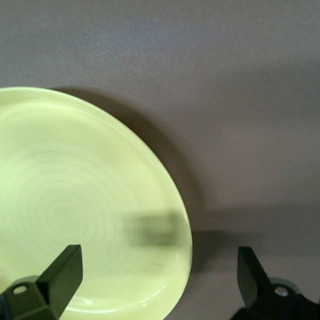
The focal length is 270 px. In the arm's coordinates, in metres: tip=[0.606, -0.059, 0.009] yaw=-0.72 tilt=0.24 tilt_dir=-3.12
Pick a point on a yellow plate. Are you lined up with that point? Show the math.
Yellow plate: at (63, 203)
Spot straight below the gripper: (164, 248)
Offset right in the image ≈ -0.069 m
Offset up in the image ≈ 0.026 m
Image right, in the arm's axes = (cos(yaw), sin(yaw)) = (cos(-0.72), sin(-0.72)) = (0.752, -0.659)
Image up, in the arm's axes = (-sin(yaw), cos(yaw)) = (0.659, 0.752)
Move = offset right · image right + offset up · image up = -0.069 · (0.752, -0.659) + 0.026 · (0.659, 0.752) = (-0.035, 0.065) m
Goal = tip + move = (0.606, -0.059) + (-0.035, 0.065) = (0.571, 0.006) m
Distance to move = √((-0.035)² + 0.065²) = 0.074 m
Lined up (within 0.02 m)? 0.074 ≥ 0.02, so no
